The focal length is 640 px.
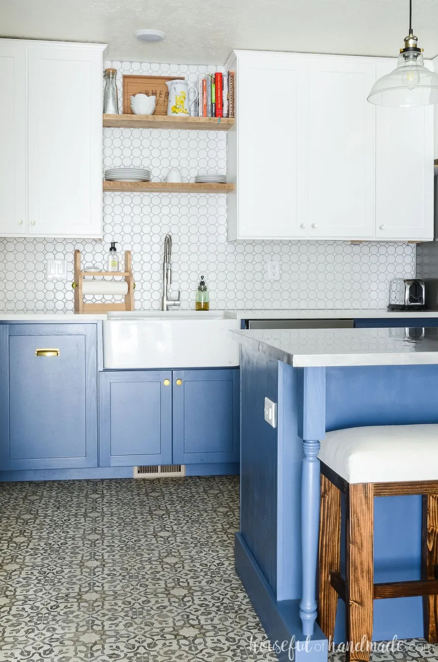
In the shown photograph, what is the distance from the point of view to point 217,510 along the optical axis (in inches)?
126

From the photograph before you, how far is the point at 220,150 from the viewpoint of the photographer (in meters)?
4.30

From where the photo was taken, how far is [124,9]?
3373mm

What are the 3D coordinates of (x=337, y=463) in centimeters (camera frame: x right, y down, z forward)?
(31, 35, 168)

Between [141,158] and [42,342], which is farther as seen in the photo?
[141,158]

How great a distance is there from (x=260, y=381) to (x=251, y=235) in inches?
79.3

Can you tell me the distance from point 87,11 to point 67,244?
4.53ft

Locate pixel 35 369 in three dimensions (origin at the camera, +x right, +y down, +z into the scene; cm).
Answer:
(-102, 22, 358)

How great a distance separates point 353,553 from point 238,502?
5.86 ft

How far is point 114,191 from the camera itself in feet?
13.6

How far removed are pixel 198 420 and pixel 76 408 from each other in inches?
27.5

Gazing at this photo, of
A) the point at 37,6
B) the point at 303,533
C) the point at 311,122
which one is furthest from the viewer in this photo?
the point at 311,122

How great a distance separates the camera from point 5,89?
375cm

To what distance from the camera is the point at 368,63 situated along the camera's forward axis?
13.3 feet

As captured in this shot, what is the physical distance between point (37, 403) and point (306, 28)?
2594 mm

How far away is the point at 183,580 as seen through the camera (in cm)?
241

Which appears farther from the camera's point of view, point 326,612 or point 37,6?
point 37,6

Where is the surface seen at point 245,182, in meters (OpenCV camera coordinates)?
(0.16, -0.91, 3.94)

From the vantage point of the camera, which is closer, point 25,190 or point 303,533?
point 303,533

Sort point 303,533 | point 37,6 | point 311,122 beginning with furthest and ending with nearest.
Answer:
point 311,122 > point 37,6 > point 303,533

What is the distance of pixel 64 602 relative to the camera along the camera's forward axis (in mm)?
2219

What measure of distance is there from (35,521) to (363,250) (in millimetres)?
2763

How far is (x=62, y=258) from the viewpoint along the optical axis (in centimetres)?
415
